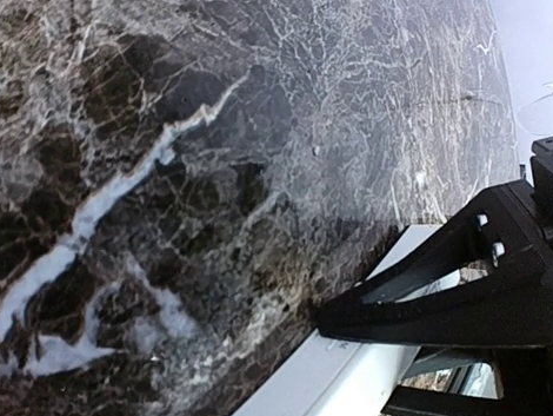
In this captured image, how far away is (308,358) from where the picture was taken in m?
0.123

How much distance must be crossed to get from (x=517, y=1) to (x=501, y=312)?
0.614m

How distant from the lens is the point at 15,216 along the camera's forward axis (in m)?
0.066

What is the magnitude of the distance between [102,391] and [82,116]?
0.200 ft

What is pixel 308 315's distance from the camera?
135 mm

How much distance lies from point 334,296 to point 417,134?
0.362 ft

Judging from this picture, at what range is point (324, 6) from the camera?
14.6 centimetres

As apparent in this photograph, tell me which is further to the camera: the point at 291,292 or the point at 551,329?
the point at 291,292

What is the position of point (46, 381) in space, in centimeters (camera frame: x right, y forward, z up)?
(-4.7, 6.8, -3.5)

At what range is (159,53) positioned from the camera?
9.1 centimetres

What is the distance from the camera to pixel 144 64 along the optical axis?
0.088 m

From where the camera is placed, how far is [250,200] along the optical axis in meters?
0.113

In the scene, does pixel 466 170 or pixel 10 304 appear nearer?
pixel 10 304

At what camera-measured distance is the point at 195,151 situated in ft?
0.325

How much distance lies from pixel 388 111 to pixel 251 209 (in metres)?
0.103

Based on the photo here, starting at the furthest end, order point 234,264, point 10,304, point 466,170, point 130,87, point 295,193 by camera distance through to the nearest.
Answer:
point 466,170 → point 295,193 → point 234,264 → point 130,87 → point 10,304

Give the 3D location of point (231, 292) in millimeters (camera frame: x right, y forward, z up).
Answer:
(-12, 107, -23)

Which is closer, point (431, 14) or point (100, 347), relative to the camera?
point (100, 347)

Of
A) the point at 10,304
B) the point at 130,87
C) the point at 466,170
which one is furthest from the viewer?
the point at 466,170

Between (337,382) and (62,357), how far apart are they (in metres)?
0.077

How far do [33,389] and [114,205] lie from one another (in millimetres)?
43

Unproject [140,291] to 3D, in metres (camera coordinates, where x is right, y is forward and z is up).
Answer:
(-0.031, 0.087, -0.019)

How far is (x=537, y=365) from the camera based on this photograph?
11.9cm
